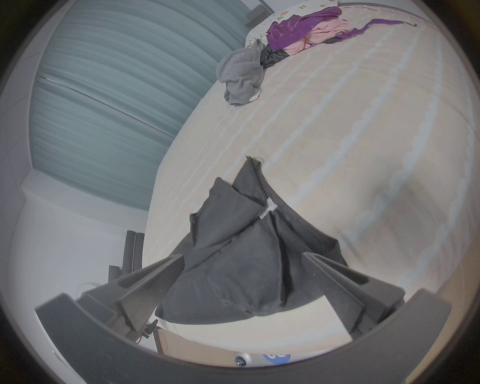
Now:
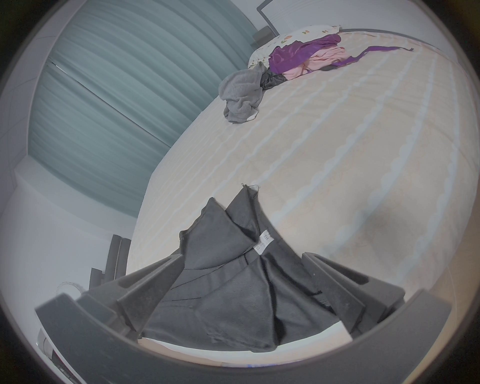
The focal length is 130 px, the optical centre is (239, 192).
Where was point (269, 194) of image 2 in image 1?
[280, 178]
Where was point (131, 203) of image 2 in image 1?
[142, 197]
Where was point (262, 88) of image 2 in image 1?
[263, 66]
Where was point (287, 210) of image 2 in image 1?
[300, 195]
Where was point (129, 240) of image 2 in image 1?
[143, 234]
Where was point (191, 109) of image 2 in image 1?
[191, 97]
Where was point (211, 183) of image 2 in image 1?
[218, 171]
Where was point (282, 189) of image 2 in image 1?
[294, 172]
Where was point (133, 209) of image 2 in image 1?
[144, 204]
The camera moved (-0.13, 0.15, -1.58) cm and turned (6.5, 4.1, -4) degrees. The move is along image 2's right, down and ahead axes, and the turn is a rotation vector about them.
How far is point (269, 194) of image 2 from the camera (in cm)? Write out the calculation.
In image 1: (280, 178)
Lens distortion: small
Without the rotation = (280, 178) rotated by (-6.5, -4.1, 4) degrees = (270, 195)
Shift in x = 270 - 269 = 1 px, too small to triangulate
Depth by eye ≈ 20.7 cm
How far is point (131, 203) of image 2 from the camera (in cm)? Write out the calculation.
In image 1: (142, 197)
Lens distortion: too large to triangulate
Depth by eye ≈ 193.8 cm
